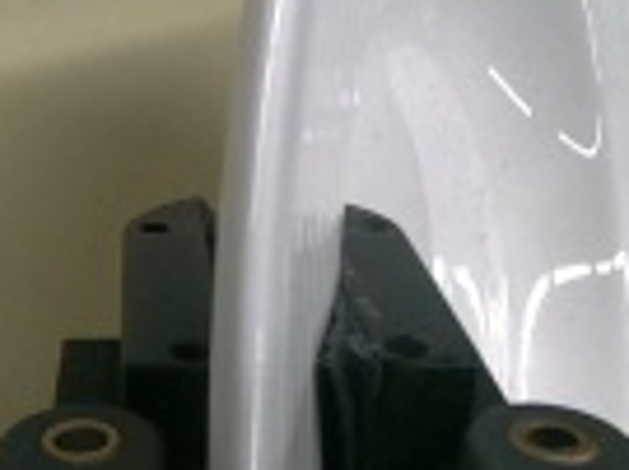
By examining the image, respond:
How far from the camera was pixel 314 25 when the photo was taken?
0.081 meters

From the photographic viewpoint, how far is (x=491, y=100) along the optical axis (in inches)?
7.92

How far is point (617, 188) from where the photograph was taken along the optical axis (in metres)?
0.213

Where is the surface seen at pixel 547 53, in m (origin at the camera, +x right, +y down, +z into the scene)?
(0.043, -0.034, 0.203)

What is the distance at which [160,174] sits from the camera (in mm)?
179

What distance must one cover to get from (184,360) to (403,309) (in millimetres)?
21

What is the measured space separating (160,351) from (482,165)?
4.96 inches

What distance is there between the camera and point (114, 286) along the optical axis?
160 mm

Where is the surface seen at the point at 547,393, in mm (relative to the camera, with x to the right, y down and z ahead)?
(44, 31, 205)

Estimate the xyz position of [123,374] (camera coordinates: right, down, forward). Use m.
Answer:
(-0.016, 0.012, 0.084)

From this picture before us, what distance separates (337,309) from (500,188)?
0.382 feet

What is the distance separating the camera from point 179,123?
0.188 meters

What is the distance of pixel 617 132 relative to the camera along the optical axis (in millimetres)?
213

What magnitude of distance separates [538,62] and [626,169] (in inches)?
1.20

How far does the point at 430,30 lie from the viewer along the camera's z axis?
19.0 centimetres

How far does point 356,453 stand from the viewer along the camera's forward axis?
0.275 ft
